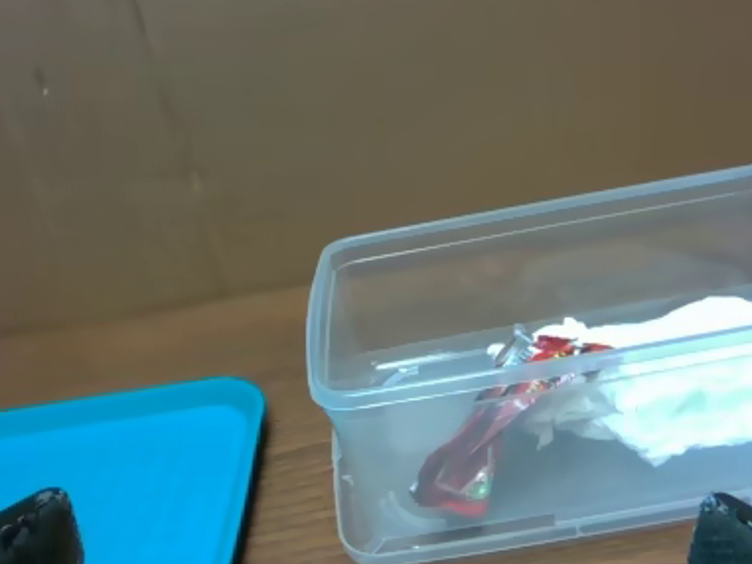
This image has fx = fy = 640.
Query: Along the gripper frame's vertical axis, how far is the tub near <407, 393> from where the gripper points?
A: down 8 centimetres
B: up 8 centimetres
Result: A
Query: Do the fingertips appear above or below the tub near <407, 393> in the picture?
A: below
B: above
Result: A
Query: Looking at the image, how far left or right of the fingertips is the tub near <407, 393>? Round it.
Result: 1 centimetre to the right
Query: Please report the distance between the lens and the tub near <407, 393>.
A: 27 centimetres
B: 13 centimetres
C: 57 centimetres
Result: A
